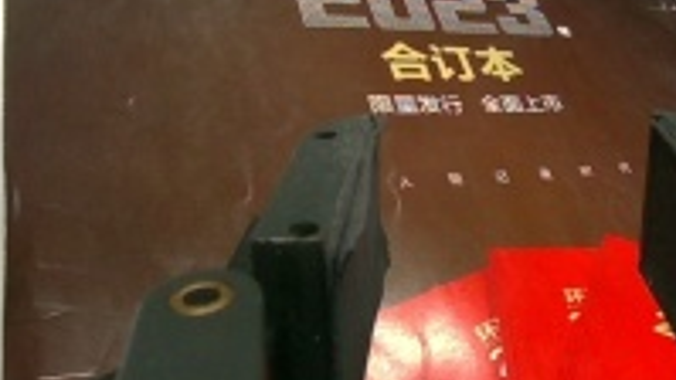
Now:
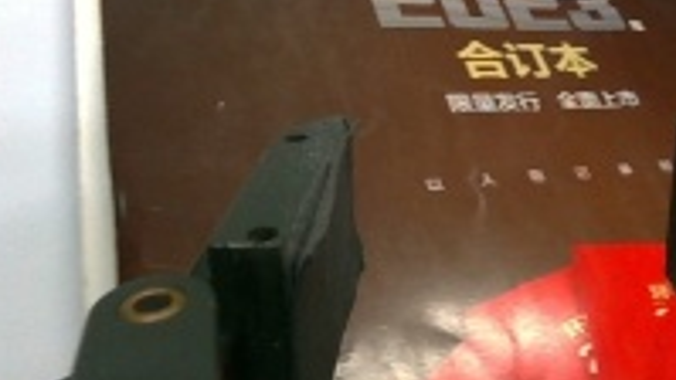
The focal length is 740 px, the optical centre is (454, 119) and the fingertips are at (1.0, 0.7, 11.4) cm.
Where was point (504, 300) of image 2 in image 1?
[416, 303]
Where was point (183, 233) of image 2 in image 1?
[82, 231]
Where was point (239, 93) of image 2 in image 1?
[152, 89]
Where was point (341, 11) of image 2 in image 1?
[264, 9]
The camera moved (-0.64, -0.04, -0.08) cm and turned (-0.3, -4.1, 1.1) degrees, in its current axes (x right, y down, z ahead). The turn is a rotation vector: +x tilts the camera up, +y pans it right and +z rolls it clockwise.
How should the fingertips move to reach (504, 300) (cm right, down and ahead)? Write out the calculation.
Same point in image 1: (416, 303)
Lens distortion: small
With the camera's turn undone = (416, 303) rotated by (0.3, 4.1, -1.1) degrees = (472, 299)
Parallax in x = 472 − 504 = -32 px
Pixels from centre = 472 − 454 = 18 px
Depth = (focal length × move right − pixels from centre × move ahead) ÷ parallax = (740 × (-0.64) − 18 × (-0.08)) ÷ (-32) = (-473.6 − (-1.44)) ÷ (-32) = -472.16 ÷ (-32) = 14.8 cm
Right of the camera = (x − centre x) × depth ÷ focal length = (504 − 454) × 14.8 ÷ 740 = 1.0 cm
Down from the camera = (y − centre y) × depth ÷ focal length = (300 − 119) × 14.8 ÷ 740 = 3.6 cm
From the fingertips = (right, down, depth) − fingertips = (1.0, 3.6, 14.8) − (1.0, 0.7, 11.4) = (0.0, 2.9, 3.4) cm
Would the fingertips close on that exact spot? no
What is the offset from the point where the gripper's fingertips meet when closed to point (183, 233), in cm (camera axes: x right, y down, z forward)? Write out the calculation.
Same point in image 1: (82, 231)
Lens distortion: small
With the camera's turn undone = (82, 231) rotated by (0.3, 4.1, -1.1) degrees = (148, 230)
Parallax in x = 148 − 183 = -35 px
Pixels from centre = 148 − 454 = -306 px
Depth = (focal length × move right − pixels from centre × move ahead) ÷ parallax = (740 × (-0.64) − (-306) × (-0.08)) ÷ (-35) = (-473.6 − 24.48) ÷ (-35) = -498.08 ÷ (-35) = 14.2 cm
Right of the camera = (x − centre x) × depth ÷ focal length = (183 − 454) × 14.2 ÷ 740 = -5.2 cm
Down from the camera = (y − centre y) × depth ÷ focal length = (233 − 119) × 14.2 ÷ 740 = 2.2 cm
From the fingertips = (right, down, depth) − fingertips = (-5.2, 2.2, 14.2) − (1.0, 0.7, 11.4) = (-6.2, 1.5, 2.8) cm
Would the fingertips close on that exact spot? no
